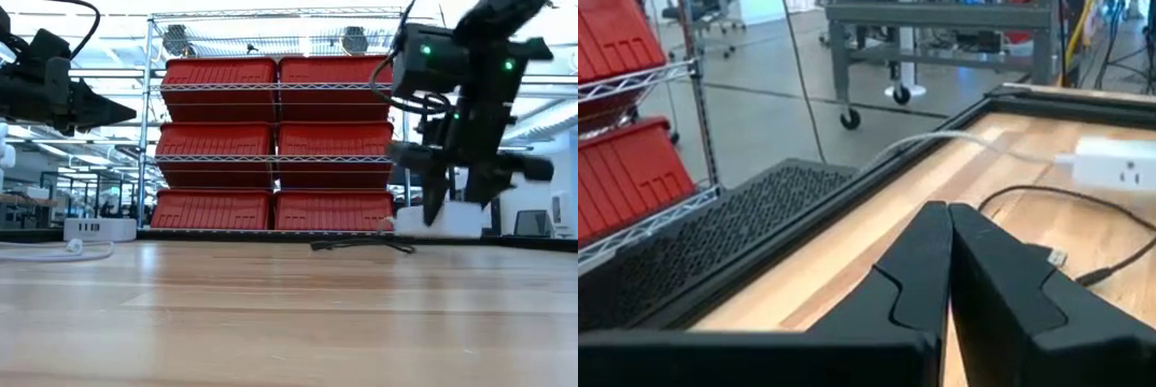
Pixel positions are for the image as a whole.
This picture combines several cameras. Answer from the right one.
- Quick check: fingertips to the strip at (x=1134, y=165), along the approach axis, how far?
- 0.346 m
- Which way is the strip at (x=1134, y=165) from the gripper, left or right?
- right
